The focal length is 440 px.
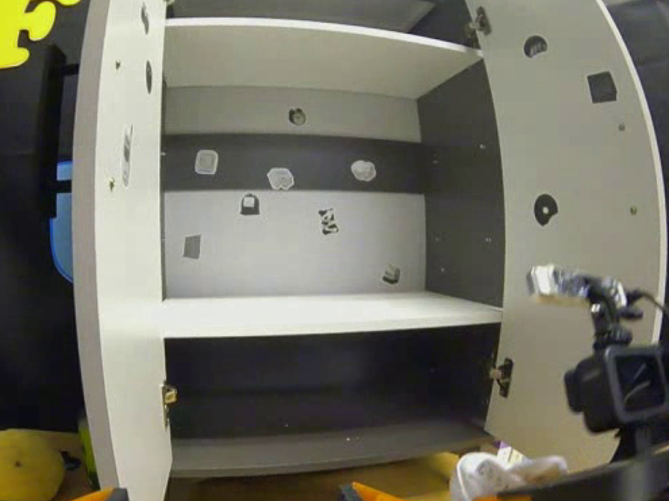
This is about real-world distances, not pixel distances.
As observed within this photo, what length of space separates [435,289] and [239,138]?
0.482 metres

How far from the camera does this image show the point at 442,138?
75.4 cm

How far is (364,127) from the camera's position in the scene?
0.816 m

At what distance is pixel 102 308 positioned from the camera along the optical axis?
0.714ft

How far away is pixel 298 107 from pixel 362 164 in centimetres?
17.3

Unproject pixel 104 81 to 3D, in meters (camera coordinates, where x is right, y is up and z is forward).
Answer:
(-0.133, 0.123, 0.220)

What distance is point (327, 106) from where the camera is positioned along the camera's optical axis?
0.798 meters

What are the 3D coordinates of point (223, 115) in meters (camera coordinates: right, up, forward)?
(-0.192, 0.288, 0.746)

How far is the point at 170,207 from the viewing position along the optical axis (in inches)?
28.36

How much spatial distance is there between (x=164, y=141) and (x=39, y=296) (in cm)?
43.3

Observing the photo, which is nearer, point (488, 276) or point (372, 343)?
point (488, 276)

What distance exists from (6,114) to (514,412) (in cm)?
111.3

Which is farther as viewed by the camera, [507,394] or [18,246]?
[18,246]

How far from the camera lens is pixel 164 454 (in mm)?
387

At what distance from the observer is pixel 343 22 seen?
77.1 centimetres

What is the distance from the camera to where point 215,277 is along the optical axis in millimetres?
745

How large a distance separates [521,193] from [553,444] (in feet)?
1.179

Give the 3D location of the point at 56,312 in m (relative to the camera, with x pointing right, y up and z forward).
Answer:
(-0.547, -0.134, 0.718)

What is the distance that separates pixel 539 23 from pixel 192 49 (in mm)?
500

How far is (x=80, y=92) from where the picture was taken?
0.207 metres
